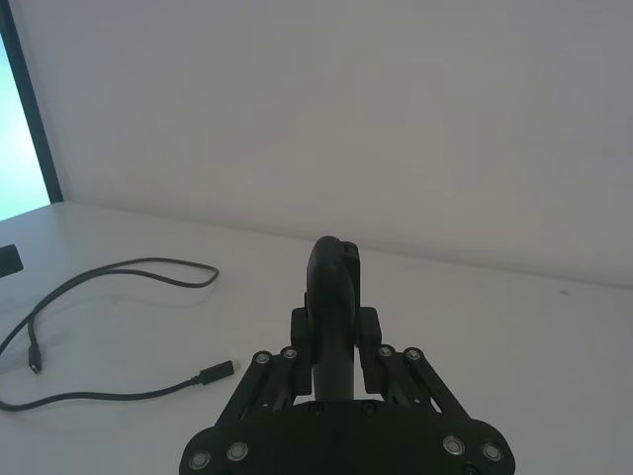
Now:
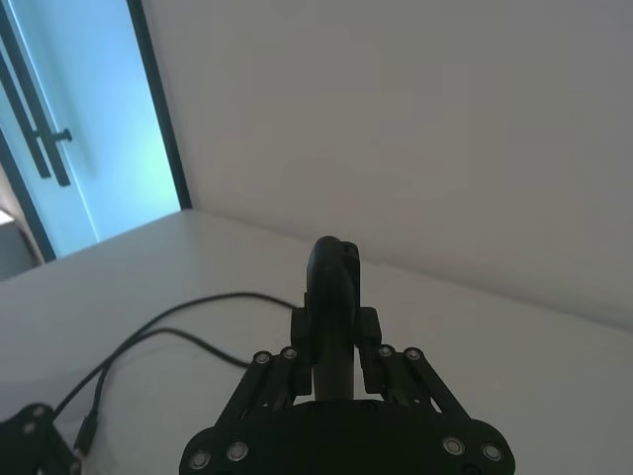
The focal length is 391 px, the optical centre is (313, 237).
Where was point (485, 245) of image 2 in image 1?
[334, 216]
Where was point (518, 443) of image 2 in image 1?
hidden
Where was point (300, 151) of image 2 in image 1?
[186, 146]
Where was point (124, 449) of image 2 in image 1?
[71, 370]
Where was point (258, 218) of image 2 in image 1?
[142, 206]
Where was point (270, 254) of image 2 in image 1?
[163, 233]
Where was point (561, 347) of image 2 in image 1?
[380, 272]
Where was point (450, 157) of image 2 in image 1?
[308, 152]
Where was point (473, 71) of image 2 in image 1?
[322, 93]
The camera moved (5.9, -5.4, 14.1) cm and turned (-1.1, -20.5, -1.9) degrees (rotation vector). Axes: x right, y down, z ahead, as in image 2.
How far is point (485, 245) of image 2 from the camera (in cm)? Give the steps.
In image 1: (334, 216)
Lens distortion: small
Corrected for the turn = (334, 216) rotated by (1.1, 20.5, 1.9) degrees = (485, 209)
Shift in y = 209 − 245 = -36 px
Pixels from centre = 209 − 237 = -28 px
Depth = (focal length × move down − pixels from centre × move ahead) ÷ shift = (391 × (-5.4) − (-28) × 14.1) ÷ (-36) = (-2111.4 − (-394.8)) ÷ (-36) = -1716.6 ÷ (-36) = 47.7 cm
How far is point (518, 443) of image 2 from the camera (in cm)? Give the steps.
In image 1: hidden, so can't triangulate
Estimated depth ≈ 28.1 cm
